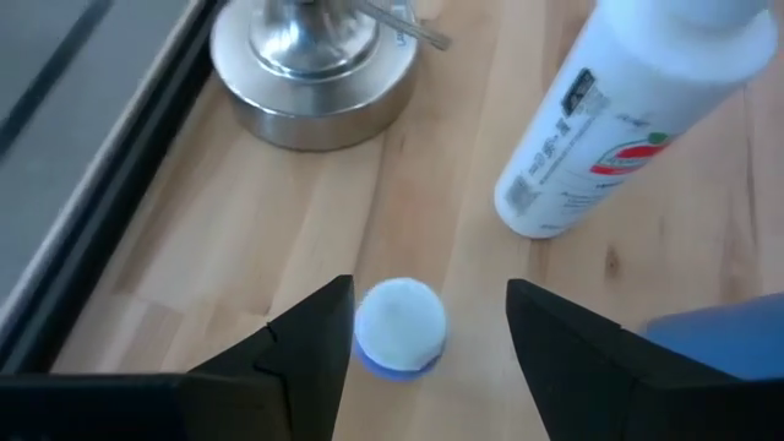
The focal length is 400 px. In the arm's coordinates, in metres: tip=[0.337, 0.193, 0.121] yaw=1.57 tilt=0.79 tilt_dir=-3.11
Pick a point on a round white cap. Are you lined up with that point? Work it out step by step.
Round white cap: pixel (401, 324)
Going straight down, the gripper lands at: (430, 302)
Error right in the picture ~ -0.009 m
Error up in the picture ~ -0.007 m
Picture right, in the arm's axes = (cos(yaw), sin(yaw)) = (cos(1.57), sin(1.57)) = (0.001, 1.000)
Picture up, in the arm's axes = (-sin(yaw), cos(yaw)) = (-1.000, 0.001)
Move = error right * picture right + error up * picture up = -0.009 * (0.001, 1.000) + (-0.007) * (-1.000, 0.001) = (0.007, -0.009) m
New position = tip + move = (0.337, 0.193) + (0.007, -0.009) = (0.344, 0.184) m
Distance to move = sqrt(0.007**2 + (-0.009)**2) = 0.011 m
Lined up (within 0.02 m)? 0.011 < 0.02, so yes
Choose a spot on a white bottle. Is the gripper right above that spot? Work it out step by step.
White bottle: pixel (625, 110)
Going straight down, the gripper lands at: (430, 302)
Error right in the picture ~ 0.061 m
Error up in the picture ~ 0.054 m
Picture right, in the arm's axes = (cos(yaw), sin(yaw)) = (cos(1.57), sin(1.57)) = (0.001, 1.000)
Picture up, in the arm's axes = (-sin(yaw), cos(yaw)) = (-1.000, 0.001)
Move = error right * picture right + error up * picture up = 0.061 * (0.001, 1.000) + 0.054 * (-1.000, 0.001) = (-0.054, 0.061) m
New position = tip + move = (0.337, 0.193) + (-0.054, 0.061) = (0.283, 0.254) m
Distance to move = sqrt((-0.054)**2 + 0.061**2) = 0.081 m
Lined up (within 0.02 m)? 0.081 >= 0.02, so no
